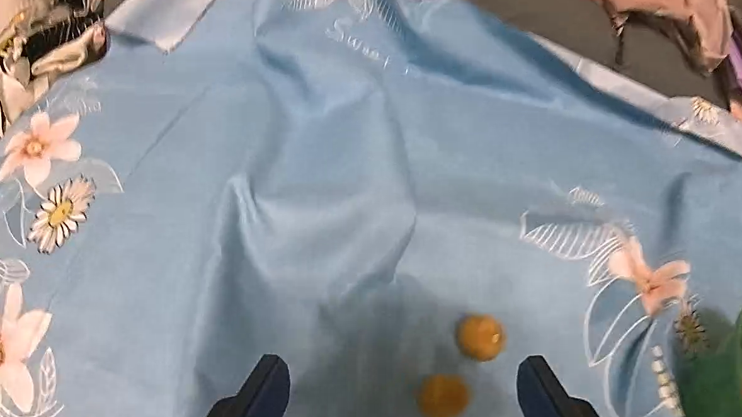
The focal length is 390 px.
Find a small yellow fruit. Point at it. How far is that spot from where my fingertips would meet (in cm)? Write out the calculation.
Where the fingertips would meet: pixel (408, 364), depth ≈ 13.1 cm
Small yellow fruit: pixel (444, 397), depth ≈ 18.8 cm
Ahead = object depth - fingertip depth = 18.8 - 13.1 = 5.7 cm
Right of the fingertips ≈ 1.8 cm
Down from the fingertips ≈ 3.3 cm
Total distance = √(ahead² + right² + down²) = √(5.7² + 1.8² + 3.3²) = 6.8 cm
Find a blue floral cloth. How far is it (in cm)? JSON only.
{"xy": [311, 164], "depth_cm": 26.6}
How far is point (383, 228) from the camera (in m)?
0.237
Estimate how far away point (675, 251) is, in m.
0.334
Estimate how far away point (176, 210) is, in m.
0.231
